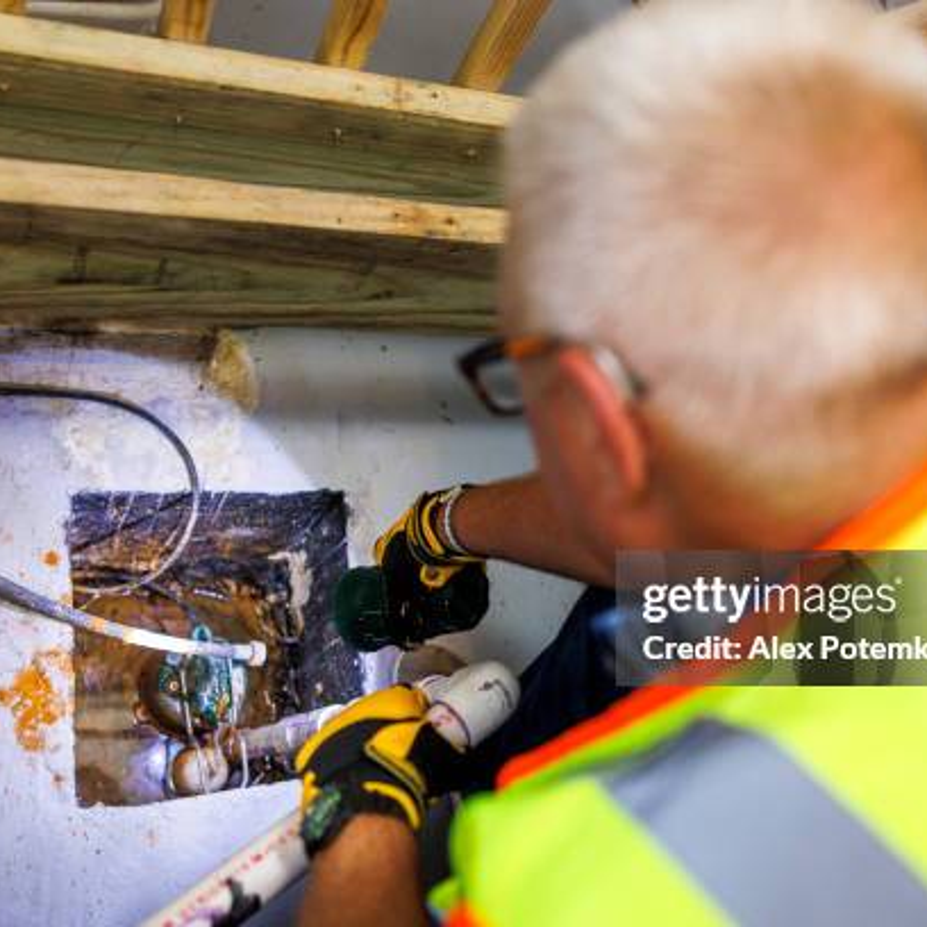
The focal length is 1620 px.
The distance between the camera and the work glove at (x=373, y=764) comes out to 48.4 inches.
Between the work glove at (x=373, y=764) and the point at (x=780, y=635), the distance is 15.5 inches.
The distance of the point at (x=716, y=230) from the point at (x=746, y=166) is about 1.4 inches.
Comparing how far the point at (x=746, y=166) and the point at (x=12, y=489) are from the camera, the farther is the point at (x=12, y=489).
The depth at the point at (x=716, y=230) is 33.6 inches.
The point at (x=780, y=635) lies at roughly 37.9 inches from the camera.
